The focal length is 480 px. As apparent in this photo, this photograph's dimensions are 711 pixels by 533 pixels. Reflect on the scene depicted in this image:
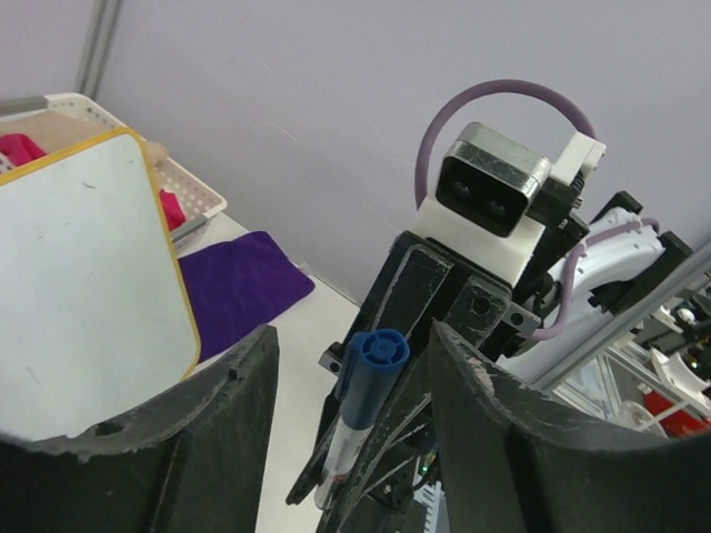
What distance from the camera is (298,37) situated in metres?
0.756

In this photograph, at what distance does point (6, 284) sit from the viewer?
0.325 m

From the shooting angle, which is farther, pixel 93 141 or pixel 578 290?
pixel 578 290

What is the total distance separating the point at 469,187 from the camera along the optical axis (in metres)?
0.216

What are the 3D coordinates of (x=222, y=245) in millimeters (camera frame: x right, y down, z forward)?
(-209, -32, 756)

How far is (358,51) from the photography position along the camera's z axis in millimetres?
743

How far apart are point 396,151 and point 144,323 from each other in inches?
19.48

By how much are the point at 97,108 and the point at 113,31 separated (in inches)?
7.45

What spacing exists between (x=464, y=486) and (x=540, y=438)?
0.109 feet

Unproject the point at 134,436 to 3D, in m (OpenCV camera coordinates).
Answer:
(-0.030, 0.023, 0.065)

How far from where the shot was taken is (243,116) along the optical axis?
0.838m

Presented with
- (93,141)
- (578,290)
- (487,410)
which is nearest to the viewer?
(487,410)

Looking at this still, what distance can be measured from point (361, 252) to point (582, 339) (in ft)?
1.407

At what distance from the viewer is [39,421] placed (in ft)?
1.173

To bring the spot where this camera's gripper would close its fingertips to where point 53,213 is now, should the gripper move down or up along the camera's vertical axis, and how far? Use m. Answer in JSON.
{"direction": "up", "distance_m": 0.059}

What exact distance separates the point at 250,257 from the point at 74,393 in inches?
16.10

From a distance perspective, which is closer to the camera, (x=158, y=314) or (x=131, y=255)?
(x=131, y=255)

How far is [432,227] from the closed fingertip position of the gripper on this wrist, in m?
0.103

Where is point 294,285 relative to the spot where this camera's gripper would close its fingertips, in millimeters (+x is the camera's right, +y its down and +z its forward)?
(-98, 13, 642)

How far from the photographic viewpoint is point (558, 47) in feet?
2.202

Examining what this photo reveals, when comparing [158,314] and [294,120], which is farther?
[294,120]

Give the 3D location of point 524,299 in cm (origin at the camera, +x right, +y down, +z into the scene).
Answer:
(11.9, 2.3, 33.5)

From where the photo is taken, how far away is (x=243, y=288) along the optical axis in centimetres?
72.1

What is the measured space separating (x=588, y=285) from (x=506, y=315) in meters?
0.254

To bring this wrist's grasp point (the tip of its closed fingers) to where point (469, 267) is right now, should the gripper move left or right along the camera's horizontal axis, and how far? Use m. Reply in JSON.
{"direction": "right", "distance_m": 0.054}

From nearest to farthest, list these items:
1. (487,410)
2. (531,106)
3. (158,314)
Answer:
1. (487,410)
2. (158,314)
3. (531,106)

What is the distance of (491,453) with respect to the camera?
0.068m
